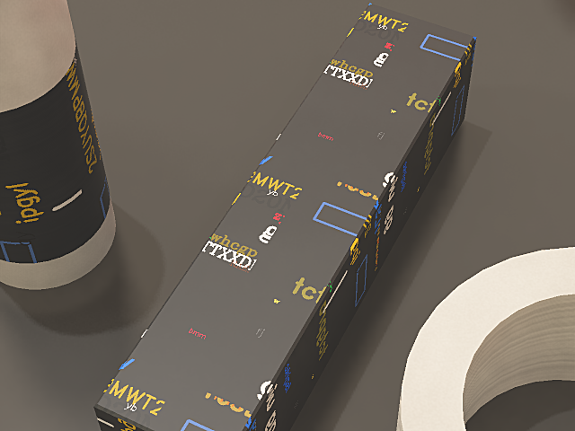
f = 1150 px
Q: Tell me the distance from the viewpoint to the point at [1, 12]. Roughly is fine.
A: 30 centimeters
Q: What's the 3D distance the point at [1, 12] to the point at [75, 114]? Roughly is fine.
A: 5 centimeters
Q: Estimate how far from the lens the point at [101, 101] is. Roughly is fine.
A: 44 centimeters
Q: Find the difference in distance from the camera, the point at [145, 64] versus the point at [75, 114]. Roughly is fine.
A: 11 centimeters
Q: From this vantage point, how far off is the point at [550, 271]? Roughly is fine.
A: 33 centimeters
Q: Find the real distance, not the image one, between the point at [145, 64] and the point at [207, 376]. Roughly is fine.
A: 17 centimeters
Q: Is the point at [207, 376] more than 15 centimeters from where the picture was taken?
A: yes
Q: How far apart are the point at [101, 101] and the point at [527, 347] in real space, point to point? Roughly is fine.
A: 19 centimeters
